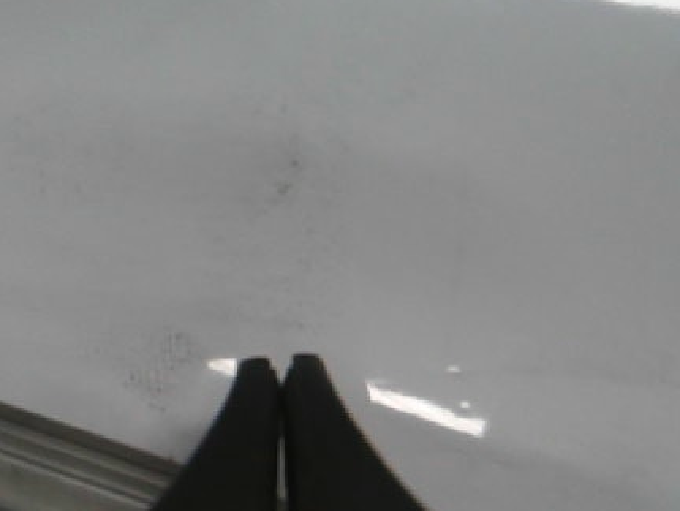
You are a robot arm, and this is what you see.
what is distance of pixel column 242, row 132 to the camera 16 cm.
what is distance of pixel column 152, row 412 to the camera 16 cm.
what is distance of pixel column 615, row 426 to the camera 16 cm.
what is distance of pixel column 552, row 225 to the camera 16 cm.
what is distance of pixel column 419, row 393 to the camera 16 cm.
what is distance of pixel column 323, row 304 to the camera 16 cm.
